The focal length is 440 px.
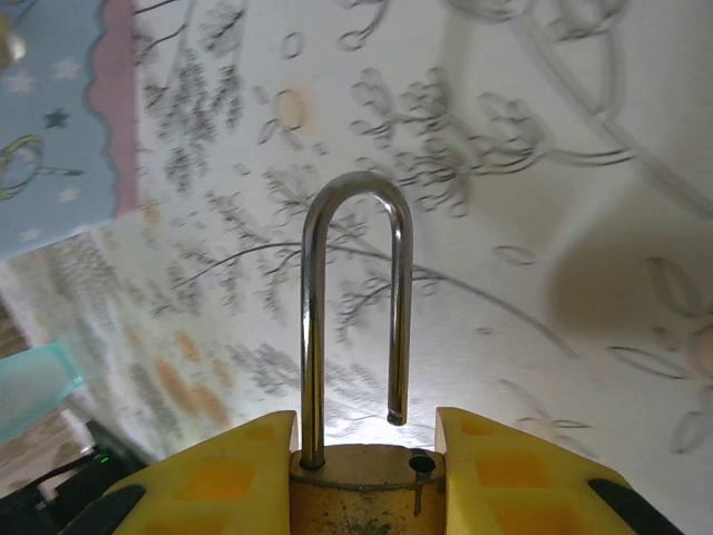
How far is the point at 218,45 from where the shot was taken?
0.104 meters

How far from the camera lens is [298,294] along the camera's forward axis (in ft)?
0.422

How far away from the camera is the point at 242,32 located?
9.8 centimetres

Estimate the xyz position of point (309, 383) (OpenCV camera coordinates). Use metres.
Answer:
(-0.009, 0.022, 0.081)

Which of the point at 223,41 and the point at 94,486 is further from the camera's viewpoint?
the point at 94,486

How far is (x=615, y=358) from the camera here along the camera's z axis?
0.075 meters

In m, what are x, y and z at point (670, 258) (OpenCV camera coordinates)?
(0.046, -0.001, 0.063)

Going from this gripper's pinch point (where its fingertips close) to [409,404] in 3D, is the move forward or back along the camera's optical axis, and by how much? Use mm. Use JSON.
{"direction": "forward", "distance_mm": 24}

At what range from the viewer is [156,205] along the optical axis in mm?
163

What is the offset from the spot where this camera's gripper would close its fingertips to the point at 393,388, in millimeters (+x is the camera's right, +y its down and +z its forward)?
(6, -9, 3)

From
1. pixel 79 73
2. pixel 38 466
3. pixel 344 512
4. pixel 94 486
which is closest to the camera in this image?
pixel 344 512

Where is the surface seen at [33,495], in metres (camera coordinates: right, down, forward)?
(-0.312, 0.219, 0.413)

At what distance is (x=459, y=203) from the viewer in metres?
0.082

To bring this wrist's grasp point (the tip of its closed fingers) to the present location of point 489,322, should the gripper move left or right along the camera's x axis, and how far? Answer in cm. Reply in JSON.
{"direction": "right", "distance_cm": 2.5}

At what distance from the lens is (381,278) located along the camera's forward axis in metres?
0.103

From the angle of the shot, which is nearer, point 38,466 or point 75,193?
point 75,193

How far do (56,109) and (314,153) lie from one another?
0.082 m

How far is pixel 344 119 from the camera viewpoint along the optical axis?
0.090 metres

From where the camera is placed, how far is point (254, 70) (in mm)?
101

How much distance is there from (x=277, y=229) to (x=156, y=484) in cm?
7.1

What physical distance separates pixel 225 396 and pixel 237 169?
0.403ft

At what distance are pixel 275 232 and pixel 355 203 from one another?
0.109ft

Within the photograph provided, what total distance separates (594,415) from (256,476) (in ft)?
0.207

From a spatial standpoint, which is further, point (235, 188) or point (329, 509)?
point (235, 188)

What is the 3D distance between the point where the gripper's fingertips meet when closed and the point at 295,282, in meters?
0.050

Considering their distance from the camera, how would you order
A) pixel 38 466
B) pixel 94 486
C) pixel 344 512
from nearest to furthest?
pixel 344 512, pixel 94 486, pixel 38 466
